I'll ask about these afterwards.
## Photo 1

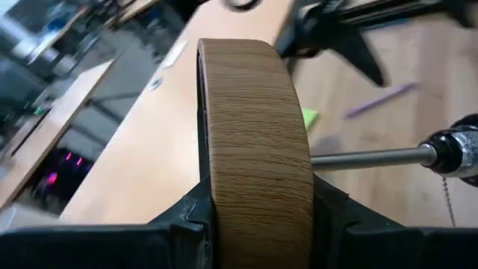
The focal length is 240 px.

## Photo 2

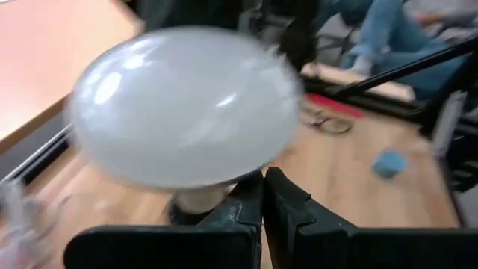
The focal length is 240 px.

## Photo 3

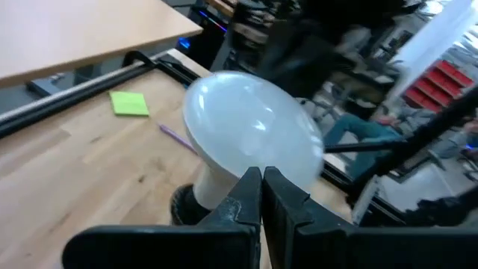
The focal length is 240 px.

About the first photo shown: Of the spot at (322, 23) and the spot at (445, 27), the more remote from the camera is the spot at (445, 27).
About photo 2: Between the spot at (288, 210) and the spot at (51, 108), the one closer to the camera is the spot at (288, 210).
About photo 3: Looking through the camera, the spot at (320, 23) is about 0.222 m away.
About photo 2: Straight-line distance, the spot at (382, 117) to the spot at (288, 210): 0.670 m.
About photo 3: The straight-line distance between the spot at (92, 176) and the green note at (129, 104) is 0.208 m.
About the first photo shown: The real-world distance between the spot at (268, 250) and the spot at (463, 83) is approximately 0.484 m.
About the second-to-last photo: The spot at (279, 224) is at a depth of 0.073 m.
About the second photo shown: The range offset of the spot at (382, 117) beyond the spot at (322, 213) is 0.564 m.
